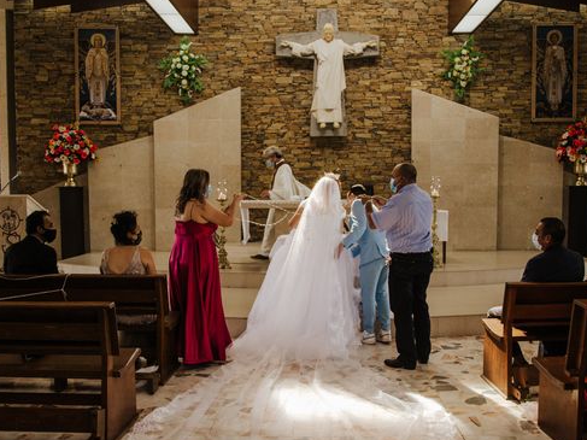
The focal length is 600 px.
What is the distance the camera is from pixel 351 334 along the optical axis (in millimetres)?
5077

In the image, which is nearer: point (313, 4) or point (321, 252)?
point (321, 252)

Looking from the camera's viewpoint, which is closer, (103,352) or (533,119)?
(103,352)

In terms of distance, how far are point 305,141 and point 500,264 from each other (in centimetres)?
413

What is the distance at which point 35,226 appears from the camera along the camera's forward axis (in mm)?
4370

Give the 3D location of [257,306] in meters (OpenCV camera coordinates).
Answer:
(-0.31, 0.75, 5.20)

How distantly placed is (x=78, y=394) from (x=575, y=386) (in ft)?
8.65

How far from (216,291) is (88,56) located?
7403 millimetres

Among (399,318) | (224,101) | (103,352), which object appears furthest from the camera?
(224,101)

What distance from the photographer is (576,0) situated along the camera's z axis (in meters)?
9.48

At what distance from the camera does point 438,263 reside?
777 cm

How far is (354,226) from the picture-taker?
5.20m

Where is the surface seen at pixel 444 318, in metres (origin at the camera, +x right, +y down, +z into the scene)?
(1.42, 0.93, 5.62)

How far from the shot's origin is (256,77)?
10555 mm

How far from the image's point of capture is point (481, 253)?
31.0ft

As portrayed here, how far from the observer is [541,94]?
1039 centimetres

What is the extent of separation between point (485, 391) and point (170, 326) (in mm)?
2268

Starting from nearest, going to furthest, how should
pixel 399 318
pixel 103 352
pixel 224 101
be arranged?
1. pixel 103 352
2. pixel 399 318
3. pixel 224 101

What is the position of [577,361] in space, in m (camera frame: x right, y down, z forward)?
(1.45, 0.72, 3.00)

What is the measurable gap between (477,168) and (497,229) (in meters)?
1.10

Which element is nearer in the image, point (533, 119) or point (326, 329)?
point (326, 329)

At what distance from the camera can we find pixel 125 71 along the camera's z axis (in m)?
10.7

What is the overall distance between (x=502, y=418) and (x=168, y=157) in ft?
25.0
